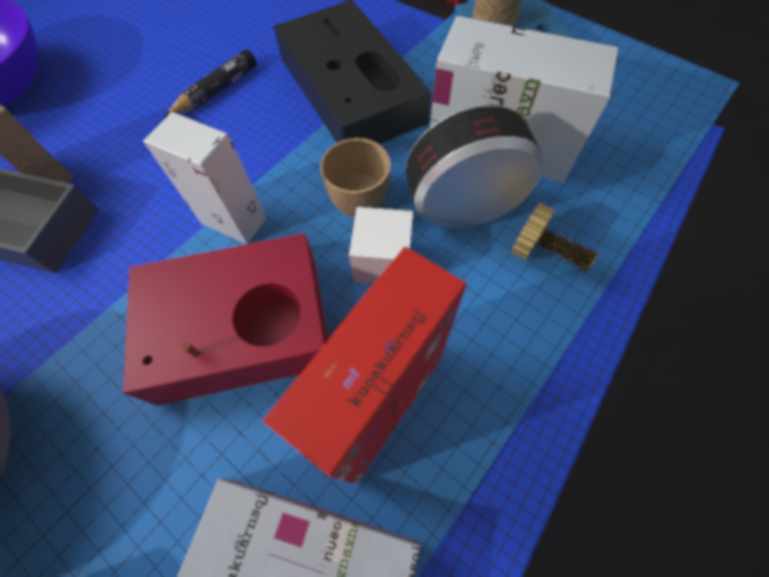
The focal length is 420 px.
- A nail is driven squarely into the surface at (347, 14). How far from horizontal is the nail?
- Approx. 90 deg
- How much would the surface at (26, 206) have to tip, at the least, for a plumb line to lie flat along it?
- Approx. 90 deg
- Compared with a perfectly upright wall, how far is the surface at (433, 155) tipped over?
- Approx. 43 deg
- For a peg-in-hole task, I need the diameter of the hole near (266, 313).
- Approx. 1.6 inches
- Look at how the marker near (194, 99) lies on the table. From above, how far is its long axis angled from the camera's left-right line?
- Approx. 50 deg
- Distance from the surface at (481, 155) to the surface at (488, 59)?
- Approx. 3.1 inches
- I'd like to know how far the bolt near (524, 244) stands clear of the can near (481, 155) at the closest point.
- Approx. 0.4 inches
